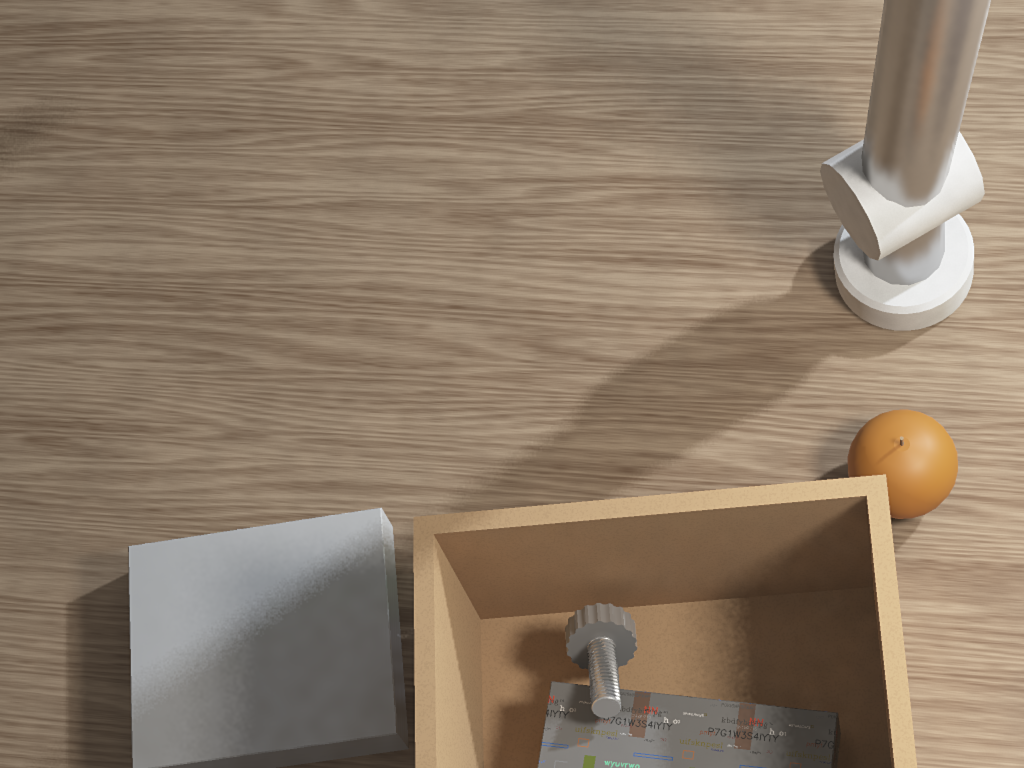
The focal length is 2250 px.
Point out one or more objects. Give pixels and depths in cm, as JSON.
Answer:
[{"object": "bolt", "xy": [602, 651], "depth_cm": 149.4}]

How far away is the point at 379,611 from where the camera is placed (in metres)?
1.559

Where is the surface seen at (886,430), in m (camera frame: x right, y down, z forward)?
(0.253, 0.031, 1.521)

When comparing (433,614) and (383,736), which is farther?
(383,736)

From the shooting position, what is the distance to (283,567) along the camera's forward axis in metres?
1.585

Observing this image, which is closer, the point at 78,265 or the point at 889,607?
the point at 889,607

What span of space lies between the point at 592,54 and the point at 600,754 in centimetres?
58.2

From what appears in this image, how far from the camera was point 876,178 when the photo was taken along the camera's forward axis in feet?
4.820

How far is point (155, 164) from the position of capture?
5.888 ft

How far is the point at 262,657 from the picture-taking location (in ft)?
5.114

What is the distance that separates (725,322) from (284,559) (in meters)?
0.365

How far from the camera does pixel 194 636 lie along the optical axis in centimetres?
157.4

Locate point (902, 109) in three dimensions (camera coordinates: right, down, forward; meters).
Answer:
(0.234, -0.165, 1.350)

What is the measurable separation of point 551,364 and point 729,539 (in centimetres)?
26.0

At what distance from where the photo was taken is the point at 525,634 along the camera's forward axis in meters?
1.571

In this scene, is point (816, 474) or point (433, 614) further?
point (816, 474)

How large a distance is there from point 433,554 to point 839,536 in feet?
0.865

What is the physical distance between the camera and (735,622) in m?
1.549
